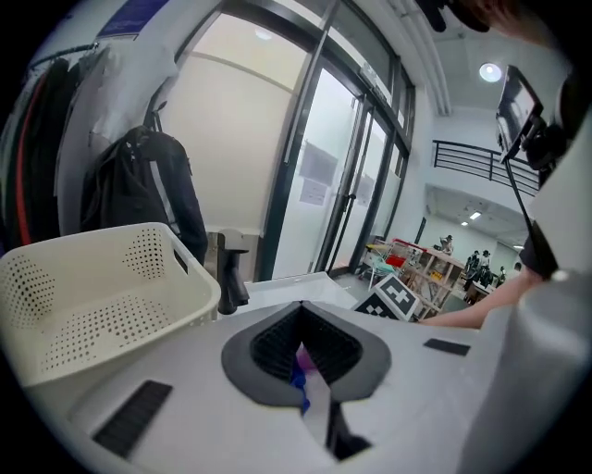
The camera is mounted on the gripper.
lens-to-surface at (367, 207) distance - 1.95 metres
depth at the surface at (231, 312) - 0.26 metres
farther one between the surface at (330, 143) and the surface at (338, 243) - The surface at (338, 243)
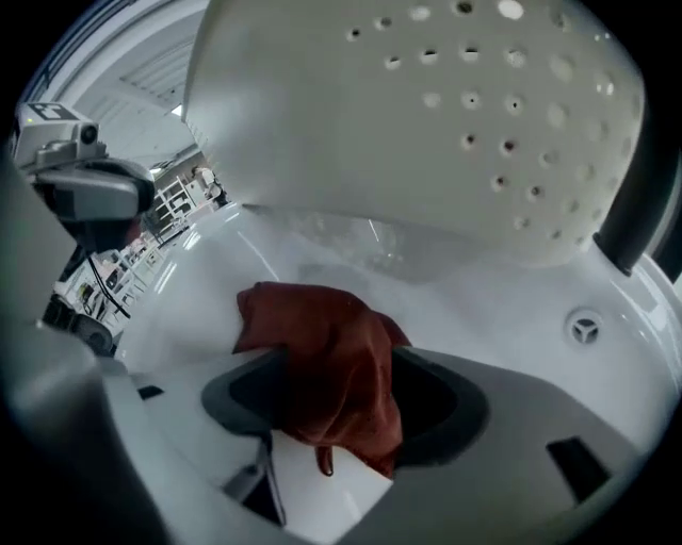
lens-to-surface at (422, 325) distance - 0.15 metres
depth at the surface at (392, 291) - 0.19 metres
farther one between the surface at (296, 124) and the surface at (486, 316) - The surface at (486, 316)
